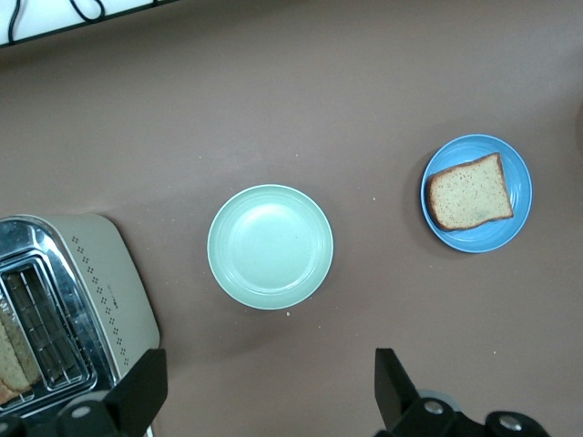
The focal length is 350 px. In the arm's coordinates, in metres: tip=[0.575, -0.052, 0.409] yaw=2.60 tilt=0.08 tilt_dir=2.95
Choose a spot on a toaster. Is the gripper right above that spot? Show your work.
Toaster: pixel (76, 307)
Where the gripper would land: (269, 246)
Error right in the picture ~ -0.212 m
Error up in the picture ~ -0.040 m
Picture right, in the arm's axes = (cos(yaw), sin(yaw)) = (cos(2.60), sin(2.60)) = (-0.857, 0.516)
Picture up, in the arm's axes = (-sin(yaw), cos(yaw)) = (-0.516, -0.857)
Move = error right * picture right + error up * picture up = -0.212 * (-0.857, 0.516) + (-0.040) * (-0.516, -0.857) = (0.202, -0.075) m
Goal = tip + move = (0.575, -0.052) + (0.202, -0.075) = (0.777, -0.127) m
Length of the move = sqrt(0.202**2 + (-0.075)**2) = 0.215 m
Lined up (within 0.02 m)? 0.215 >= 0.02, so no
